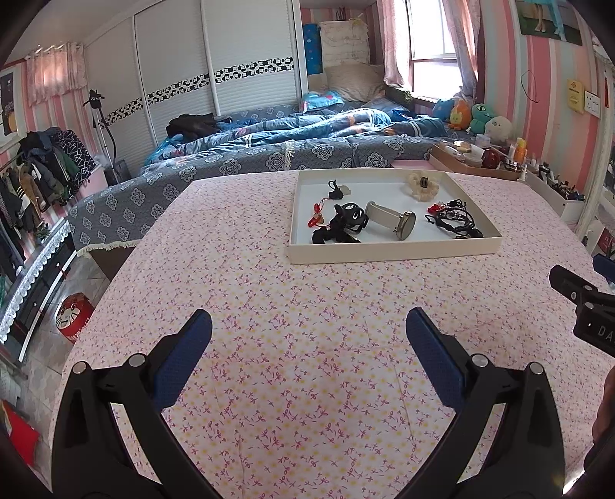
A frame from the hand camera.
Query: What depth would a depth sensor at the camera report for point (273, 422)?
a) 3.4 in
b) 6.5 in
c) 1.8 in
d) 12.6 in
Result: b)
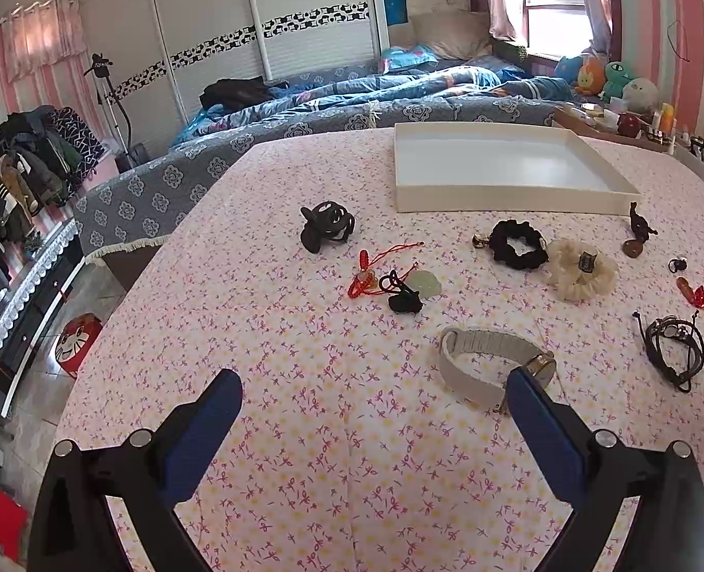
Query: What depth would a depth sensor at the camera report for point (269, 536)?
a) 5.6 in
b) 18.2 in
c) 10.1 in
d) 32.8 in
Result: a)
